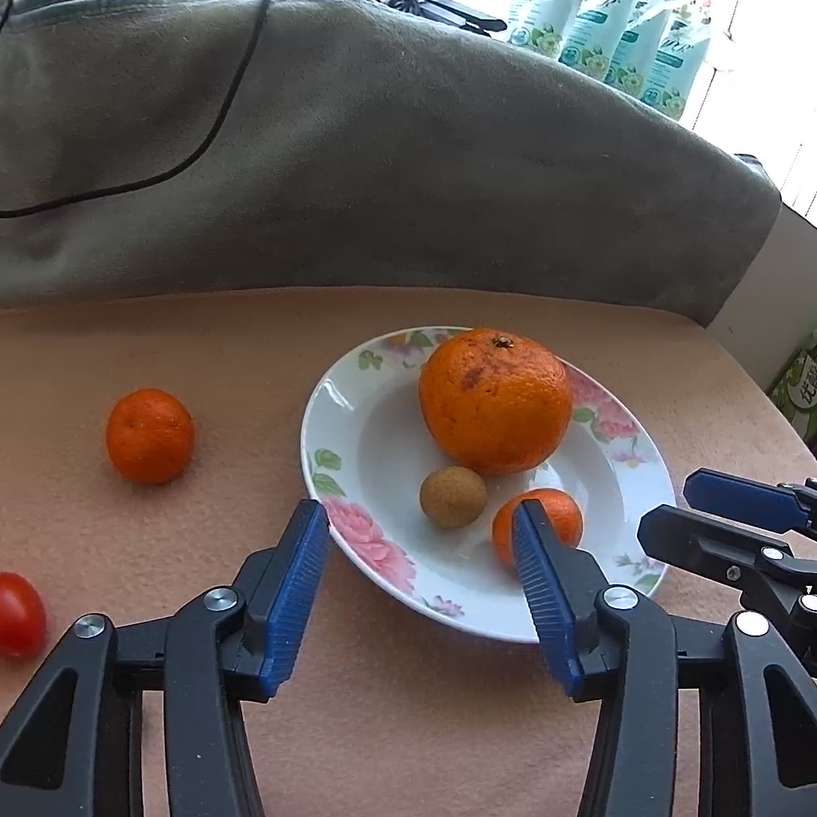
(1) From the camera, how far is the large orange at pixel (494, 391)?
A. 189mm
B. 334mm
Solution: A.
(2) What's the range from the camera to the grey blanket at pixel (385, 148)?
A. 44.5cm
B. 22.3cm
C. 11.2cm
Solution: B.
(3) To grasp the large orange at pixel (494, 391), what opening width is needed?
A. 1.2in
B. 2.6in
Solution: B.
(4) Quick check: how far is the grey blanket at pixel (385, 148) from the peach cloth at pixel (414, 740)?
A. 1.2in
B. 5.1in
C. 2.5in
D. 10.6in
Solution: D.
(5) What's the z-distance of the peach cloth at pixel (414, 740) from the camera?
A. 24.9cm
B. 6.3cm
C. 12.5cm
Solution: C.
